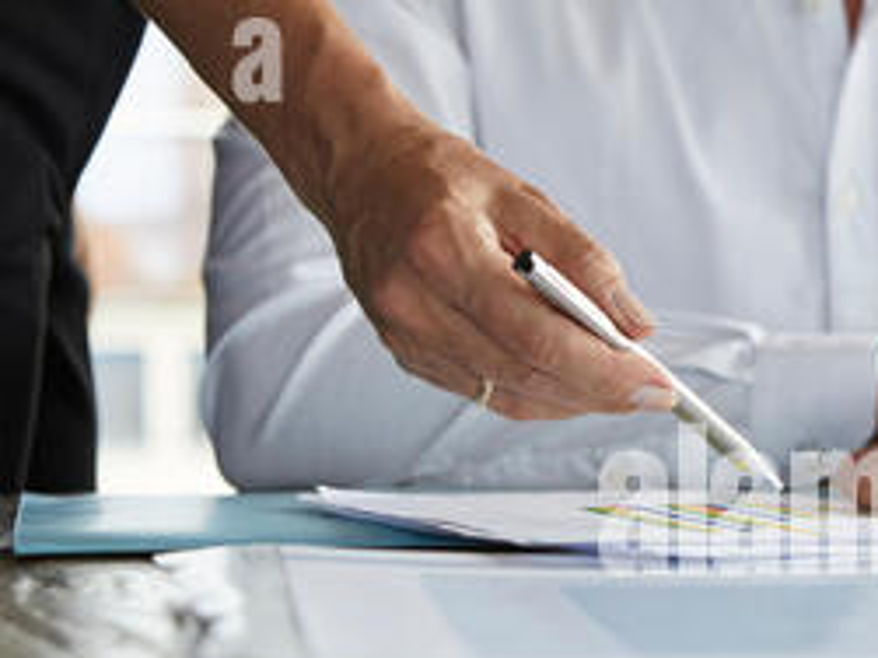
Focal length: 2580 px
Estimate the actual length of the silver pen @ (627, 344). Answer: 0.135 m
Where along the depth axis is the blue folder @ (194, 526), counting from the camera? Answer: 0.947 m
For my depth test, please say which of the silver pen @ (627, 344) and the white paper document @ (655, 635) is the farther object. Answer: the silver pen
